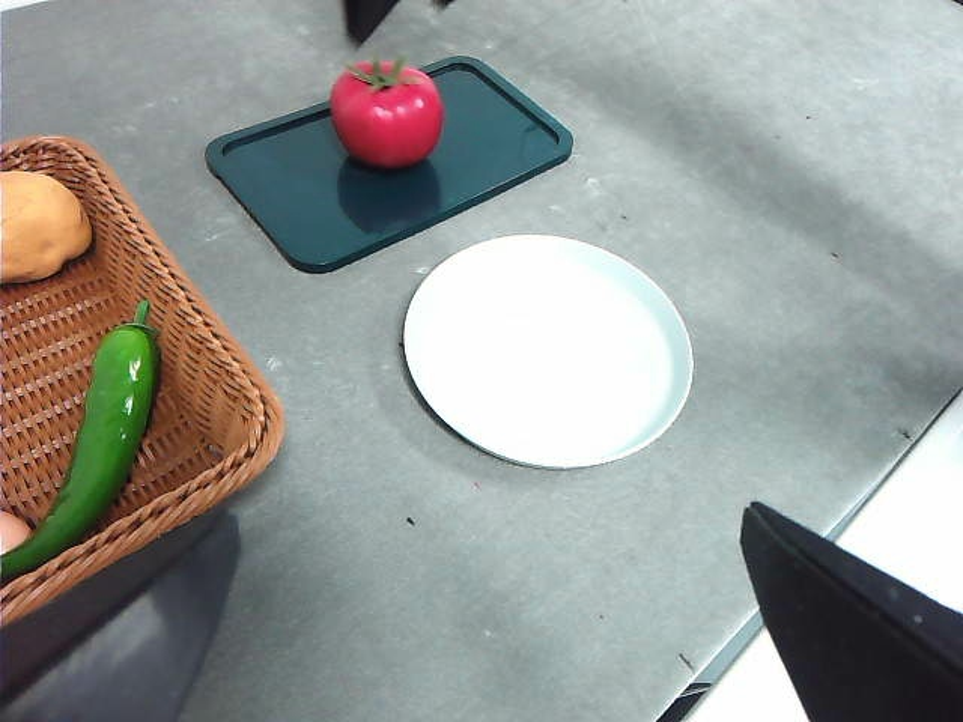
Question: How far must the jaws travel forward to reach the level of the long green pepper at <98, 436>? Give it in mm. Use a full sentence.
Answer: Looking down the gripper's axis, the fingertips are behind the long green pepper at <98, 436> by 208 mm.

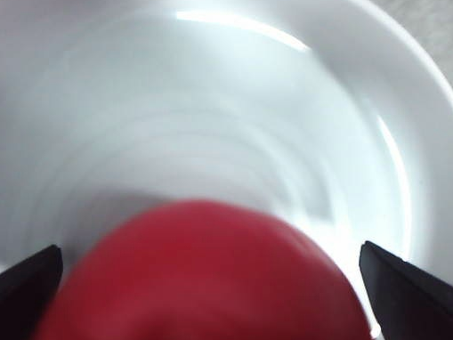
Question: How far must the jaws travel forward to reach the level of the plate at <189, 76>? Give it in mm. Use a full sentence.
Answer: Looking down the gripper's axis, the fingertips are behind the plate at <189, 76> by 15 mm.

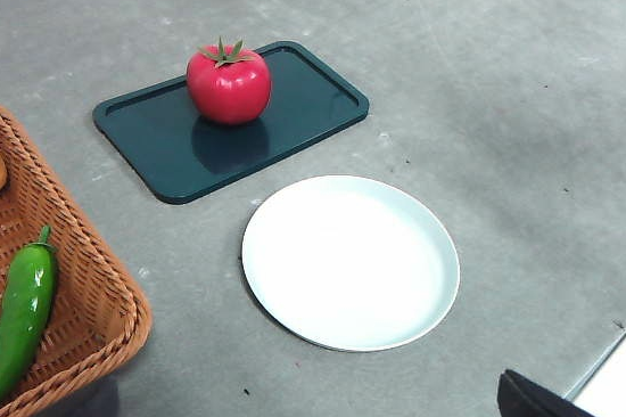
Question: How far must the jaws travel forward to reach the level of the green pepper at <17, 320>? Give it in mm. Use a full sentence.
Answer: Looking down the gripper's axis, the fingertips are behind the green pepper at <17, 320> by 211 mm.

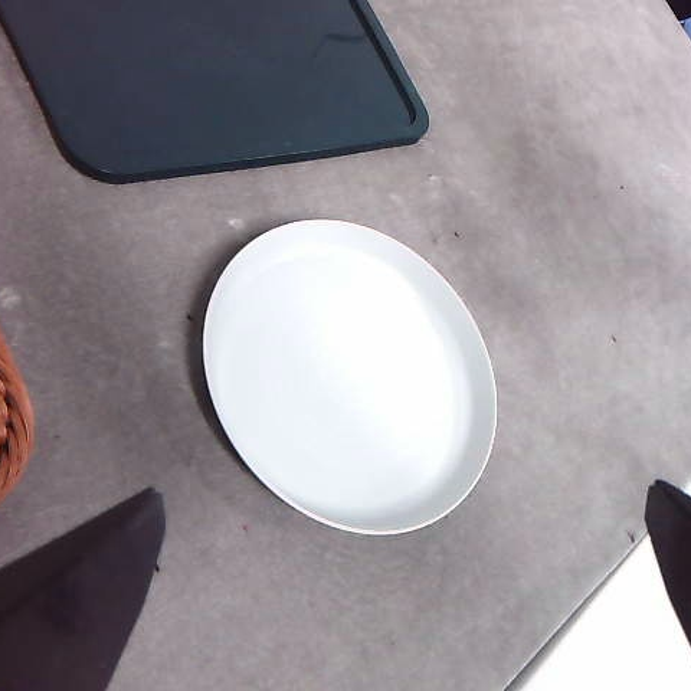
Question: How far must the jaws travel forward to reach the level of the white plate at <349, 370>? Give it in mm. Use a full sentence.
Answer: Looking down the gripper's axis, the fingertips are behind the white plate at <349, 370> by 245 mm.

